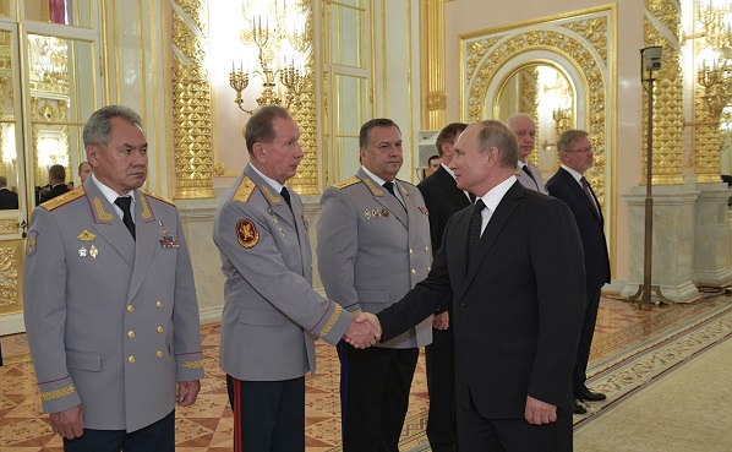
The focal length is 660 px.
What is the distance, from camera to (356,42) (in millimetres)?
8705

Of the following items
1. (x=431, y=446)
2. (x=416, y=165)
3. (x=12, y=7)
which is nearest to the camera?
(x=431, y=446)

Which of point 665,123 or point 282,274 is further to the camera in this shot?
point 665,123

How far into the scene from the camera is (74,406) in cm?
180

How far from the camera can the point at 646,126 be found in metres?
7.51

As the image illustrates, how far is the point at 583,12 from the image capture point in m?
7.97

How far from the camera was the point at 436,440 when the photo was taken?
3.06 metres

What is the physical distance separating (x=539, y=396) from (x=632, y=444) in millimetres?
1842

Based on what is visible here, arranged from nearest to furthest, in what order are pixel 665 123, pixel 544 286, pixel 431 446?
pixel 544 286
pixel 431 446
pixel 665 123

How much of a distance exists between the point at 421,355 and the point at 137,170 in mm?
3779

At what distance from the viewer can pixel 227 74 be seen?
683cm

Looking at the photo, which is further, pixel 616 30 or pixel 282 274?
pixel 616 30

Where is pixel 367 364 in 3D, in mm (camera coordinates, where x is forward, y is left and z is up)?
(2662, -7, -555)

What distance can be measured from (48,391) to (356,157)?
23.3 feet

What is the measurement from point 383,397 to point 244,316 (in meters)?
0.78

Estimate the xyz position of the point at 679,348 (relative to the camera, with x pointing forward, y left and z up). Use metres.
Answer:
(5.32, -2.51, -0.98)

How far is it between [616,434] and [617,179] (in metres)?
4.83

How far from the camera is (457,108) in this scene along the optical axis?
9197 millimetres

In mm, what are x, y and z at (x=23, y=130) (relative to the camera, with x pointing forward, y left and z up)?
(5966, 3074, 858)

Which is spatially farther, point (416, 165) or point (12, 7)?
point (416, 165)

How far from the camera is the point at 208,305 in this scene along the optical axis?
6437 mm

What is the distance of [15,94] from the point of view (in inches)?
234

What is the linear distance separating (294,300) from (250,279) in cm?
16
